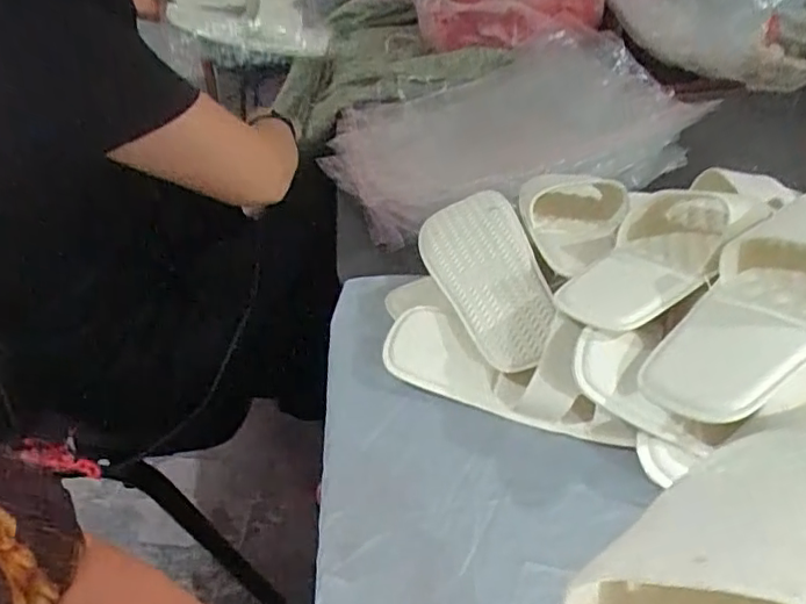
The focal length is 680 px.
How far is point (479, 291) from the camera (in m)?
0.63
